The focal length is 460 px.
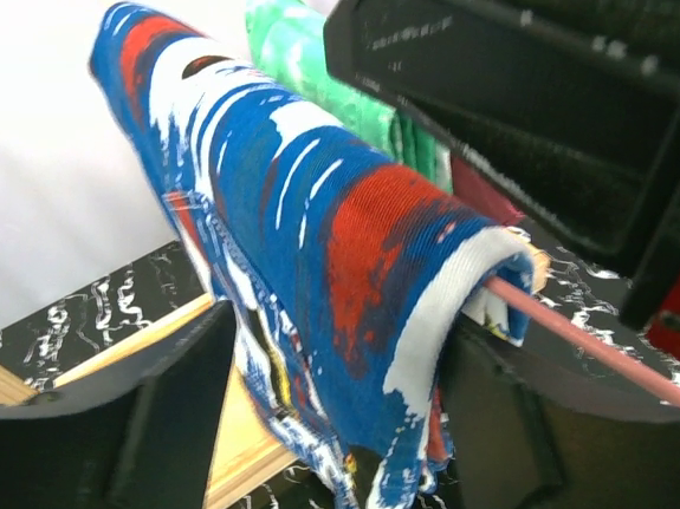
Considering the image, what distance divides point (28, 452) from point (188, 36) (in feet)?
0.715

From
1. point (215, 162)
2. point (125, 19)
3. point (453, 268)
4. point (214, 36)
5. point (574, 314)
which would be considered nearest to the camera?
point (453, 268)

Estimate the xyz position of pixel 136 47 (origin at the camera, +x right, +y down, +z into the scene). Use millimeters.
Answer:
(-102, -104, 230)

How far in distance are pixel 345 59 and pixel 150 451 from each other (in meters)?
0.087

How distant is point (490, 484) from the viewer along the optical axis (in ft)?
0.321

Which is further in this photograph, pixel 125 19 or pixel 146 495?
pixel 125 19

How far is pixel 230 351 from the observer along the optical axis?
0.143 m

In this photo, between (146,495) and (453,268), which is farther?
(453,268)

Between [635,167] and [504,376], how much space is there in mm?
47

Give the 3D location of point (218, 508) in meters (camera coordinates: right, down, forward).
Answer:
(-0.124, 0.258, 0.463)

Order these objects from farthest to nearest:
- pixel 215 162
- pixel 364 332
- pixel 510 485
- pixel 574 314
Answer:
pixel 574 314, pixel 215 162, pixel 364 332, pixel 510 485

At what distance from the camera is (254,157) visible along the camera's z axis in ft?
0.541

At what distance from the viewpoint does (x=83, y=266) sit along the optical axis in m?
0.719

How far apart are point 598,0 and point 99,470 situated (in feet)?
0.296

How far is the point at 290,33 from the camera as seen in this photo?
0.364 metres

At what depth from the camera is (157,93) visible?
0.216 meters

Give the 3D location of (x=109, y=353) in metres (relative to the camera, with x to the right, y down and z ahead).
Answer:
(-0.288, 0.124, 0.572)

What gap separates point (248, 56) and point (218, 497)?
0.566 m

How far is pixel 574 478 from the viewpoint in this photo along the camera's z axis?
0.065m

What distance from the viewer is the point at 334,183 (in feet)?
0.460

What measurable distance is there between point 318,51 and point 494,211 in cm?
20.9

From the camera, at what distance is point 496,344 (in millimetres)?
107

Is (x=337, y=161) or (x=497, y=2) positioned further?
(x=337, y=161)
